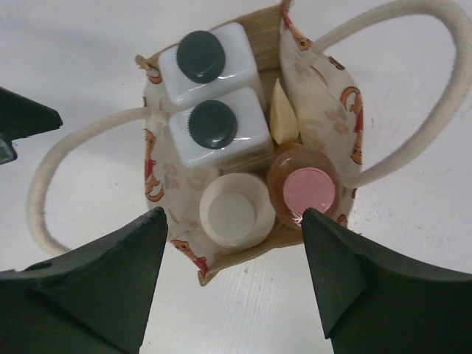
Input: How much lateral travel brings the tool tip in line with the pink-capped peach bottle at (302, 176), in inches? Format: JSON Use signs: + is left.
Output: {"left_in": -1.6}
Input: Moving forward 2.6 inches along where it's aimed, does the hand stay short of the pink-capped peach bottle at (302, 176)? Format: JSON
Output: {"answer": false}
